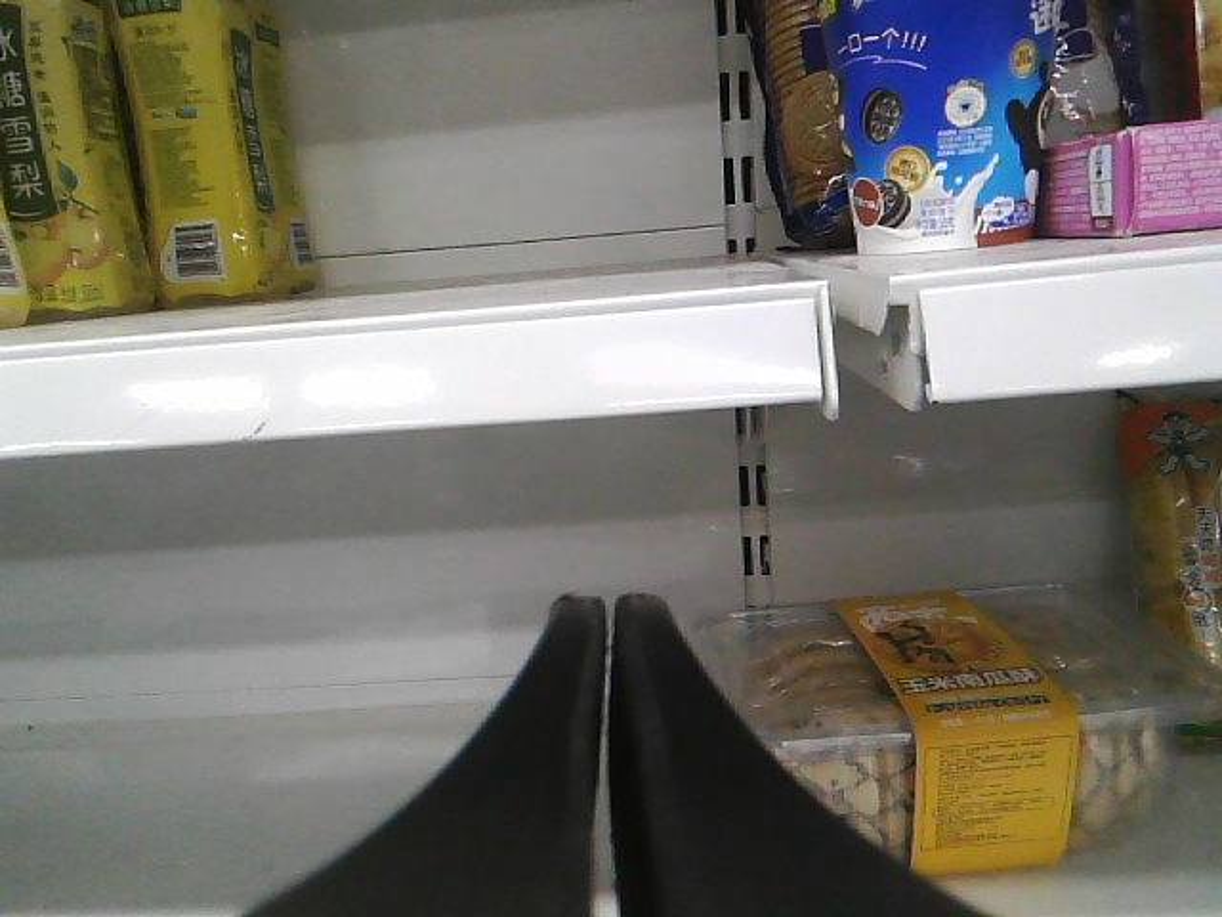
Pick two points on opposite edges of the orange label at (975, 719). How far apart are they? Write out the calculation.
Physical size: about 15.1 cm
Edge pixels: (939, 592), (1018, 868)
Apparent size = sqrt((1018 - 939)^2 + (868 - 592)^2) = 287 px
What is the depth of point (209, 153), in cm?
48.9
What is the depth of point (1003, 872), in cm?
45.9
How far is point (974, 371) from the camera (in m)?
0.23
